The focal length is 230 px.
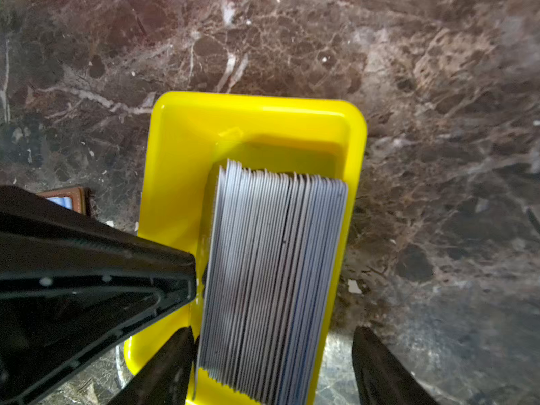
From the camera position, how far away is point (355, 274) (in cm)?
11.8

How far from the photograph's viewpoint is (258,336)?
0.284 feet

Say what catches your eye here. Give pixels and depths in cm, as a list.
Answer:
- yellow tray (251, 101): 9.3 cm

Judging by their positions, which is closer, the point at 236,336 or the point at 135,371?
the point at 236,336

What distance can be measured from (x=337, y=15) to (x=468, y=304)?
148 mm

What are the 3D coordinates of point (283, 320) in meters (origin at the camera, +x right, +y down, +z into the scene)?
(0.005, 0.041, 0.083)

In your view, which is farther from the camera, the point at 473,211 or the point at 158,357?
the point at 473,211

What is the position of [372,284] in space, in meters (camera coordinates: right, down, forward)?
(0.052, 0.039, 0.115)

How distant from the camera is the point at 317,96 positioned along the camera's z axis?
0.411 ft

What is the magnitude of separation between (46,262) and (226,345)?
6.6cm

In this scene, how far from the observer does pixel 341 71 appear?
0.121 m

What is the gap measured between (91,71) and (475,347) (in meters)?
0.293

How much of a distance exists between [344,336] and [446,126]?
0.109 metres

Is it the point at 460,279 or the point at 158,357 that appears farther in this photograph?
the point at 460,279

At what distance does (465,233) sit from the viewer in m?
0.103

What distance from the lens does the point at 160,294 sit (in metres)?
0.090

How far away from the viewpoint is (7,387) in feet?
0.235

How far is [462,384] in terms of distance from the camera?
0.334 feet
